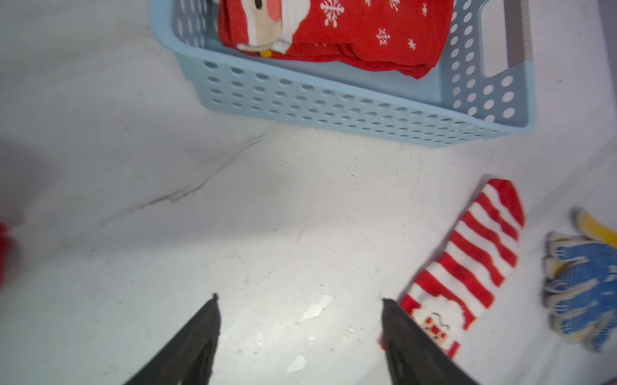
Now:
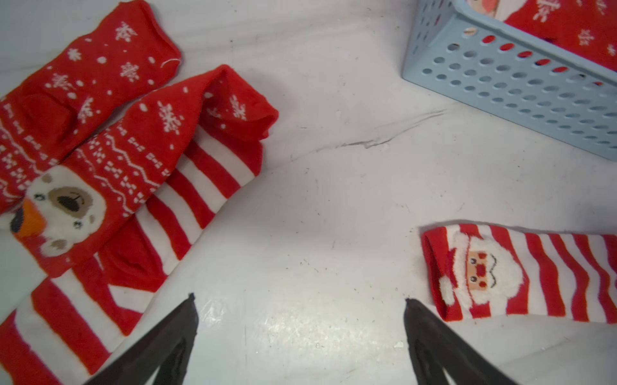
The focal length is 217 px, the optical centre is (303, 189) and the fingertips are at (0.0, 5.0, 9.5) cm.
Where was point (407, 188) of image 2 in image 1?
[235, 234]
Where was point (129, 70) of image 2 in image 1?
out of view
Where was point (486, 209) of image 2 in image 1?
[326, 229]
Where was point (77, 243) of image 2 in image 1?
out of view
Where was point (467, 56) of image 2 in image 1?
[238, 86]
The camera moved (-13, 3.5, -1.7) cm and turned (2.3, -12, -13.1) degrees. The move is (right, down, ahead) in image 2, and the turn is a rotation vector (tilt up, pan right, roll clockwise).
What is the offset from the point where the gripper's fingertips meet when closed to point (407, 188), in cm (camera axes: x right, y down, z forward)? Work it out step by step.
Same point in image 1: (235, 234)
Lens distortion: small
With the camera's turn undone = (235, 234) rotated by (-2.3, 12, 13.1) degrees = (273, 230)
Parallax in x = 273 - 407 = -134 px
Pixels from centre = 273 - 303 = -30 px
Depth = (focal length · move right - pixels from centre · move ahead) / parallax = (217 · (-13) - (-30) · (-1.7)) / (-134) = (-2821 - 51) / (-134) = -2872 / (-134) = 21.4 cm
Right of the camera = (x - centre x) · depth / focal length = (407 - 303) · 21.4 / 217 = 10.3 cm
Down from the camera = (y - centre y) · depth / focal length = (188 - 189) · 21.4 / 217 = -0.1 cm
Offset = (right, down, depth) - fingertips = (10.3, -0.1, 21.4) - (0.0, 5.0, 9.5) = (10.3, -5.1, 11.9) cm
Between the fingers? no
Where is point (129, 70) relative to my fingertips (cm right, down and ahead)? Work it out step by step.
Same point in image 1: out of view, so can't triangulate
Depth by eye ≈ 18.5 cm
Right of the camera ≈ -14.9 cm
Down from the camera ≈ -9.6 cm
Offset = (right, down, depth) - fingertips = (-14.9, -9.6, 18.5) - (0.0, 5.0, 9.5) = (-14.9, -14.6, 9.0) cm
Between the fingers? no
